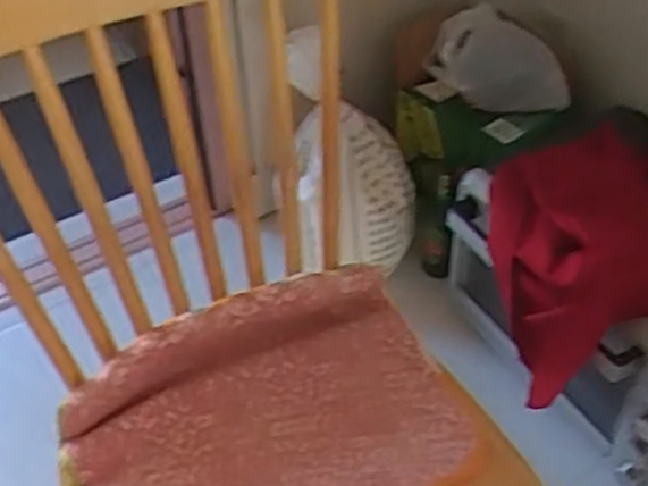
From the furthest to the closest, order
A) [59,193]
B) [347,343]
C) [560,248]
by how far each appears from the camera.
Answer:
[560,248] → [347,343] → [59,193]

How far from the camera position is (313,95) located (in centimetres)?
138.9

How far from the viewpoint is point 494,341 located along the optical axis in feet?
4.726

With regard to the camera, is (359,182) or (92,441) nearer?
(92,441)

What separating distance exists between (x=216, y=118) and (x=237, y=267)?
534 mm

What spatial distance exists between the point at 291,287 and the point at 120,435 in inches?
9.01

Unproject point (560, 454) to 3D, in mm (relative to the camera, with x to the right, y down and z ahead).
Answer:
(355, 319, 1251)

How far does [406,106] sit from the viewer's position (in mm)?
1508

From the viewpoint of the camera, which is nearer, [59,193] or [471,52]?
[59,193]

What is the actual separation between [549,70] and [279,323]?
718 mm

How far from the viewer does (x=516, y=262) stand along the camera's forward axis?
1.200 meters

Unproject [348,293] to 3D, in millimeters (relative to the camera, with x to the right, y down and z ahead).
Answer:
(28, 56, 937)

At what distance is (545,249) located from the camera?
1.173 m

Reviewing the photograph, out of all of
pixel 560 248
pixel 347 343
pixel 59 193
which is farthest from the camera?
pixel 560 248

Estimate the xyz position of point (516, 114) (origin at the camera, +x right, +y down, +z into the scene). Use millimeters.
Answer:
(327, -218, 1414)

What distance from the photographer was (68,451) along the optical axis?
857 mm

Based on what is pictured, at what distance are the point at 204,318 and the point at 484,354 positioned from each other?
0.722 m

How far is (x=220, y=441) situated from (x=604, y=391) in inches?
23.48

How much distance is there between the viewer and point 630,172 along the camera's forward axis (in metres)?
1.386

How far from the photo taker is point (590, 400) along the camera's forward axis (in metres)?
1.202

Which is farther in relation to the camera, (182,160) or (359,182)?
(359,182)

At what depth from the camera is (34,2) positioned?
68.3cm

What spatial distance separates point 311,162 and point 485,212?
328mm
